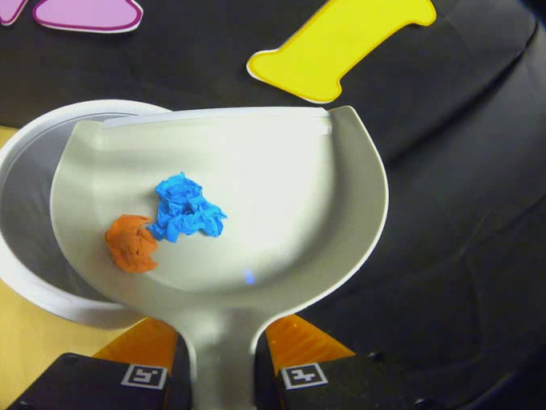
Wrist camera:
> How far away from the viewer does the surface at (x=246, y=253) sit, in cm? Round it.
About 16cm.
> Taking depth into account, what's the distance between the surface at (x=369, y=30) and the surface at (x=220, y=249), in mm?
About 236mm apart.
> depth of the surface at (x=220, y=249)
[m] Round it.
Approximately 0.15m.
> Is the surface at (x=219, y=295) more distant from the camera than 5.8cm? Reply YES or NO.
YES
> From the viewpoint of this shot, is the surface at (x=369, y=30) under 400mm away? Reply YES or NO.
YES
